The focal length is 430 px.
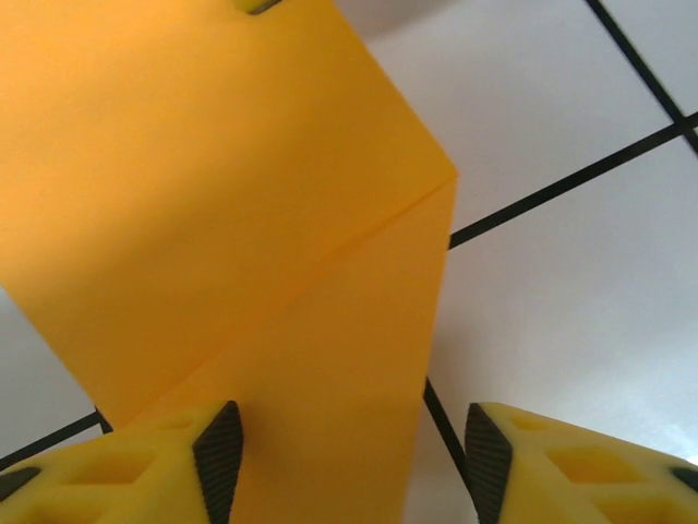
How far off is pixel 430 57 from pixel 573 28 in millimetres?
44

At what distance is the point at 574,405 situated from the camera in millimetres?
116

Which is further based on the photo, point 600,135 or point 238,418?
point 600,135

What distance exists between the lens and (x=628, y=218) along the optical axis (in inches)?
4.78

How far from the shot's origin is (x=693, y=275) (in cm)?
11.6

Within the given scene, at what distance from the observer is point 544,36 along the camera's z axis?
134mm

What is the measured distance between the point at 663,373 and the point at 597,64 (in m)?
0.09

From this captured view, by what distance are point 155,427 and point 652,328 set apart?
4.90 inches

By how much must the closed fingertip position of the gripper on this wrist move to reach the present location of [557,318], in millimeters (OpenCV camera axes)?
(58, -19, 27)

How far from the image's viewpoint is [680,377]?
4.45 inches

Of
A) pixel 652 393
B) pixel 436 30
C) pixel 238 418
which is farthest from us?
pixel 436 30

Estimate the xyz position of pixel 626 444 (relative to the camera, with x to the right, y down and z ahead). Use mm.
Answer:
(46, 30, 70)

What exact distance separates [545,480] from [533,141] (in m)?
0.10

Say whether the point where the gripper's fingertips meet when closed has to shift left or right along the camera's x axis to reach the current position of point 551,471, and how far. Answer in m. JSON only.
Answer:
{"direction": "right", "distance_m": 0.029}

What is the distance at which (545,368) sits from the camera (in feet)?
0.39

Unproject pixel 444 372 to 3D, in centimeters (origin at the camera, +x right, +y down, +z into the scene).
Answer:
(2.8, 3.1, 12.4)

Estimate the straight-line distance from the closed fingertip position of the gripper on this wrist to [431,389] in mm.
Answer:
38

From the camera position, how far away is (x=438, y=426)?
122 millimetres

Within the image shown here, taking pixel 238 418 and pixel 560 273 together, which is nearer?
pixel 238 418

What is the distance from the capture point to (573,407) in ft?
0.38

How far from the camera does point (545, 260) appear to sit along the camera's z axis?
0.406 ft

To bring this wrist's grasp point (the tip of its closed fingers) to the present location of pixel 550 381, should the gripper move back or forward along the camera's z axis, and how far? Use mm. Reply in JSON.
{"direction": "forward", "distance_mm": 25}

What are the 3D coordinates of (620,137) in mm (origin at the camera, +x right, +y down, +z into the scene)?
(80, -37, 125)

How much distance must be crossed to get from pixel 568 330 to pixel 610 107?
2.65 inches

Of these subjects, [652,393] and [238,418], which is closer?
[238,418]

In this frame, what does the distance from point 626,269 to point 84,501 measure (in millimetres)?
133

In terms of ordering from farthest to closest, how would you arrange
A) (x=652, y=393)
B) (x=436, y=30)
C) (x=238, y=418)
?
(x=436, y=30) → (x=652, y=393) → (x=238, y=418)
